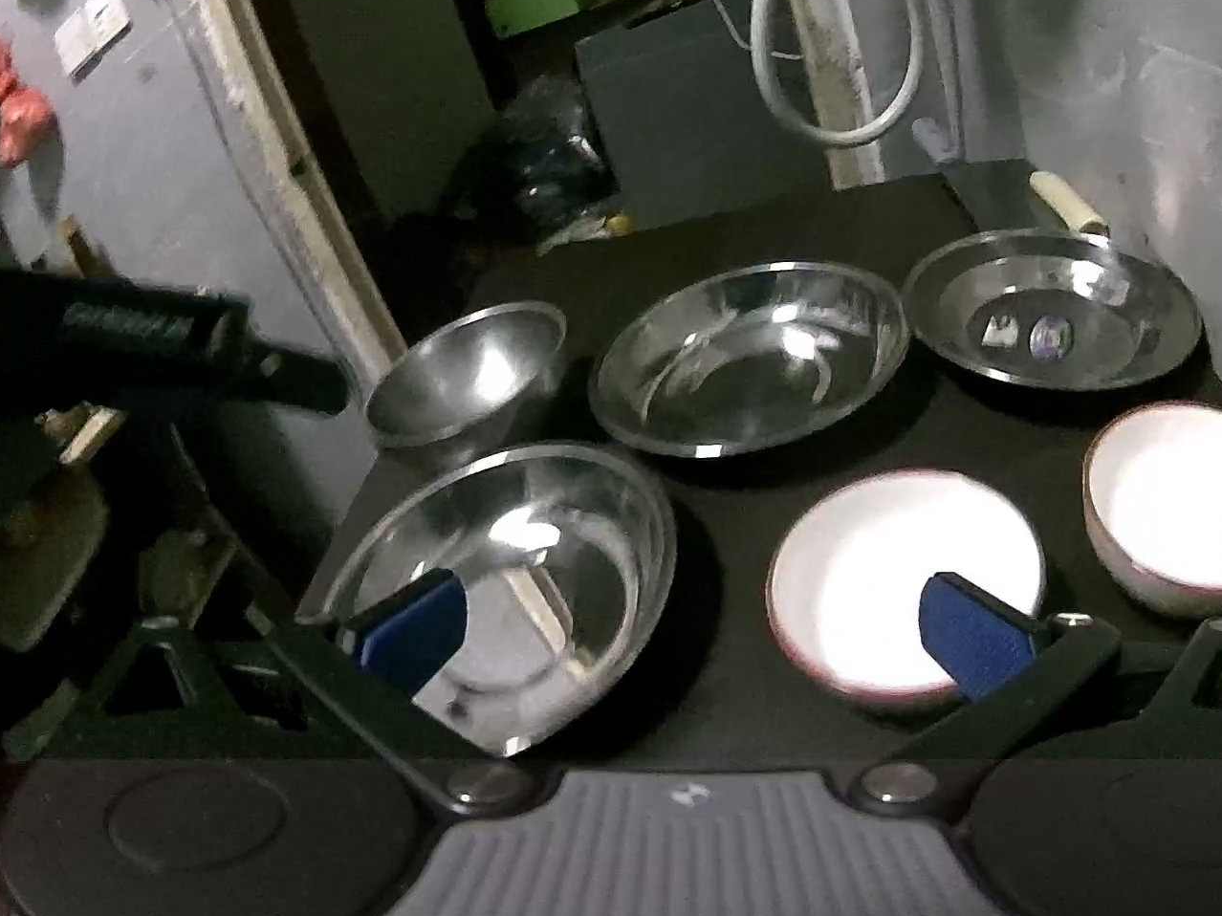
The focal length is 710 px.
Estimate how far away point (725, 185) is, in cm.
121.6
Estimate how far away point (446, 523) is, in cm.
32.2
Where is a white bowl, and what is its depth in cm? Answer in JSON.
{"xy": [1196, 503], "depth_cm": 19.8}
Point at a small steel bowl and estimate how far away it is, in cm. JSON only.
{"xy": [469, 374], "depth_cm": 41.9}
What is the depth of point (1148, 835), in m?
0.041
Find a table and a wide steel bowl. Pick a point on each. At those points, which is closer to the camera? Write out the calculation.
Table: pixel (1019, 431), depth ~ 29.6 cm
Wide steel bowl: pixel (749, 359), depth ~ 39.8 cm
Compare the depths: 29.6 < 39.8
Answer: table
